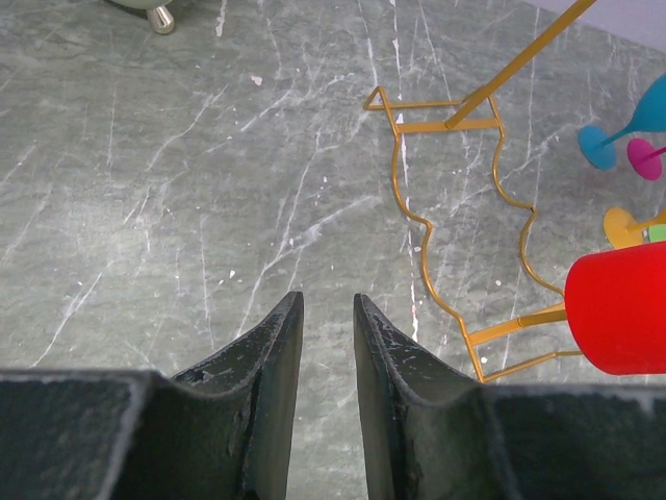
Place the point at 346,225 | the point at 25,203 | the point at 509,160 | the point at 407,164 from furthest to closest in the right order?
the point at 509,160, the point at 407,164, the point at 346,225, the point at 25,203

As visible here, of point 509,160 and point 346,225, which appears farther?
point 509,160

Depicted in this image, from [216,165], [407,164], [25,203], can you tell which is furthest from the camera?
[407,164]

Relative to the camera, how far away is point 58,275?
0.334m

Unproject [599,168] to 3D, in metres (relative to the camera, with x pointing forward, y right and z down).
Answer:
(0.605, 0.402, -0.127)

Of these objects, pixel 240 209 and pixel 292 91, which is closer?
pixel 240 209

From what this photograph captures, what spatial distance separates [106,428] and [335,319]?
0.372 metres

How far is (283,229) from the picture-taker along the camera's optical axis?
41.0cm

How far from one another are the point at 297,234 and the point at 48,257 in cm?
21.7

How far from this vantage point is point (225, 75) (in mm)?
437

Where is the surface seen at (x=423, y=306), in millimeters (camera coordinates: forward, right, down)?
(439, 98, 58)

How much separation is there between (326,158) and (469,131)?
21.4 centimetres

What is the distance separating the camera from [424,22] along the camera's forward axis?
565 millimetres

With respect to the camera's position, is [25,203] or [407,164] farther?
[407,164]

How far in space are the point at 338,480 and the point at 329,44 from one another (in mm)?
480

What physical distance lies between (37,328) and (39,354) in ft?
0.067

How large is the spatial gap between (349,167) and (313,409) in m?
0.257

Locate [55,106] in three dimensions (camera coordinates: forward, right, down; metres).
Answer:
(0.370, -0.254, -0.134)

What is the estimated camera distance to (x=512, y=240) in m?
0.508

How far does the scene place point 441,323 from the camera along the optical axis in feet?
1.447

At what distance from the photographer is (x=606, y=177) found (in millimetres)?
605

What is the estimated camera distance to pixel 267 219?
16.06 inches

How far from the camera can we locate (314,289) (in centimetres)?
40.4
